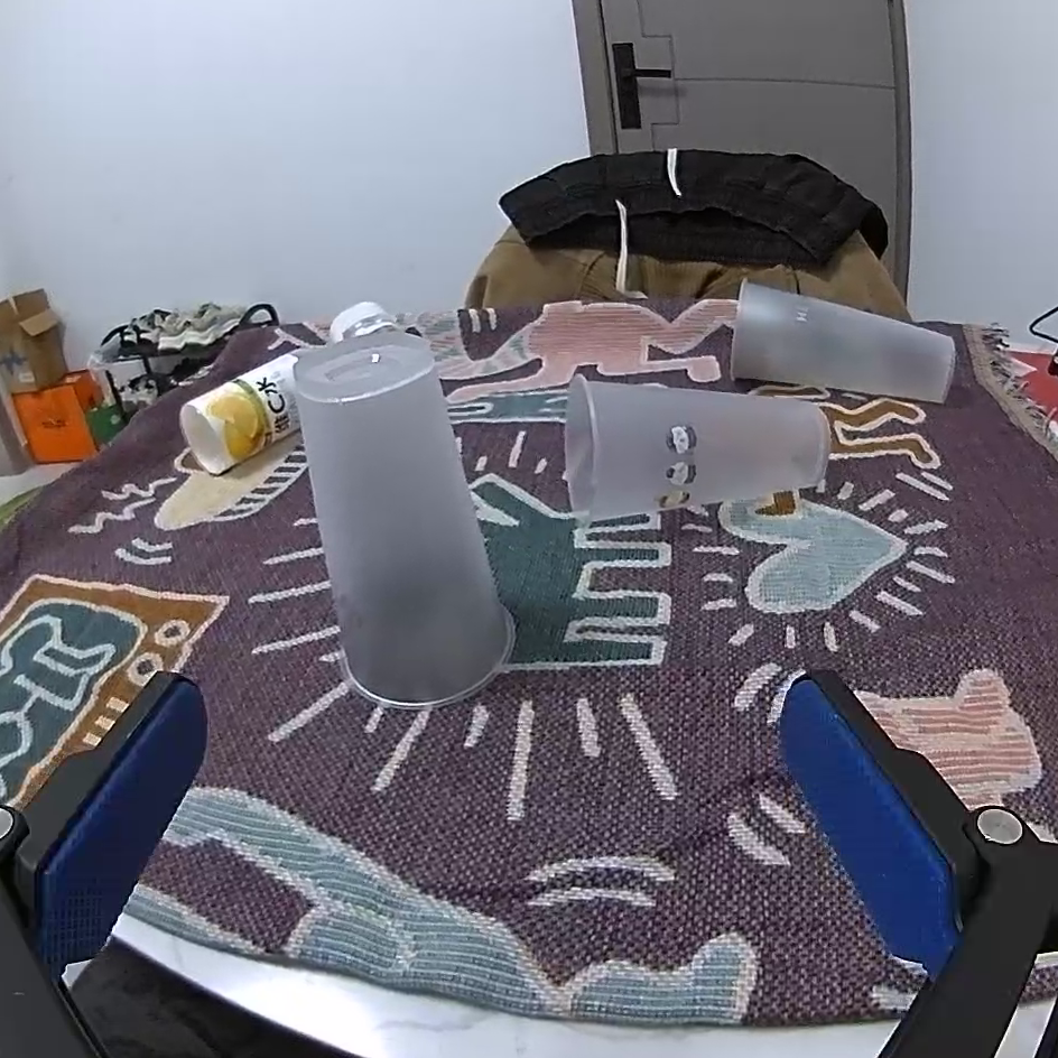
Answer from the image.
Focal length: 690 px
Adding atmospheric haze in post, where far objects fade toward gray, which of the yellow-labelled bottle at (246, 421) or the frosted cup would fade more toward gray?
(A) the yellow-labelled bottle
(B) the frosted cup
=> A
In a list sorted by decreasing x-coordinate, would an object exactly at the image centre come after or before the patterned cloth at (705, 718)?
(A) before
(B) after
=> B
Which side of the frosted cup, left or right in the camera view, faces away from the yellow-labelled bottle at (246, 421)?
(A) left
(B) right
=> B
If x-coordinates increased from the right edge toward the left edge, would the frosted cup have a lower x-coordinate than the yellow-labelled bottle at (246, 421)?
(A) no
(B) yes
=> B
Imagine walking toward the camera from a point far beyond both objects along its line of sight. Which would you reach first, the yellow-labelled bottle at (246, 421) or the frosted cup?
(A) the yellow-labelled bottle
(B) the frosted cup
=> A
